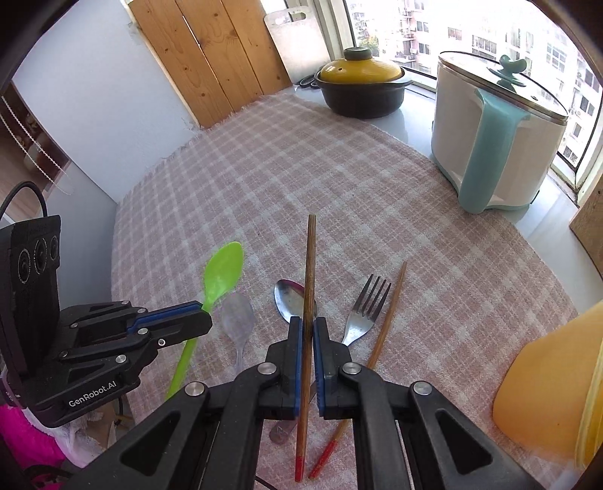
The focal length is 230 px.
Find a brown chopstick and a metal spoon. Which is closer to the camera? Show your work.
Brown chopstick: pixel (377, 348), depth ~ 17.9 cm
Metal spoon: pixel (287, 291), depth ~ 22.2 cm
Depths: 17.9 < 22.2
Closer: brown chopstick
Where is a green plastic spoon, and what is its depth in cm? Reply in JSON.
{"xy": [225, 266], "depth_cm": 15.4}
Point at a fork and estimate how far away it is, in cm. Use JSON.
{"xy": [361, 319], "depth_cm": 19.7}
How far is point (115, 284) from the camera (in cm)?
31.8
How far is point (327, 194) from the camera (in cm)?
27.3
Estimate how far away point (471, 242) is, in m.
0.20
